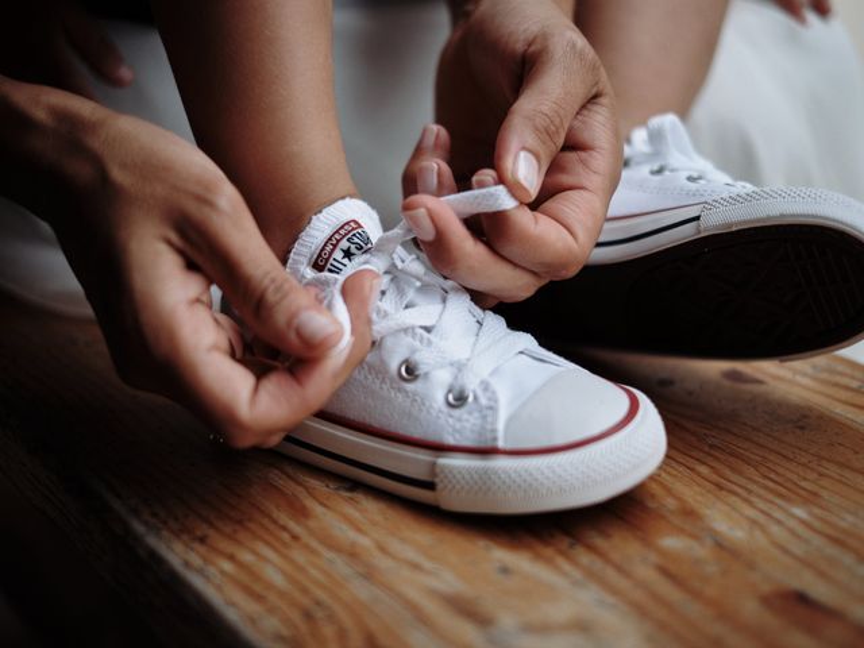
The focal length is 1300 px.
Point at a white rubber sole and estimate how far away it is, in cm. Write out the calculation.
Position in the image: (489, 469)
Opposite edges: (278, 450), (654, 469)
Apparent size = √((654 - 278)² + (469 - 450)²) = 376 px
True size ≈ 11.3 cm
Depth = focal length × true size / apparent size = 1300 × 11.3 / 376 = 39.1 cm
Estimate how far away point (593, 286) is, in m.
0.499
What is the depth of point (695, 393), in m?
0.499
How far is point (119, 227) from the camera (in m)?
0.378
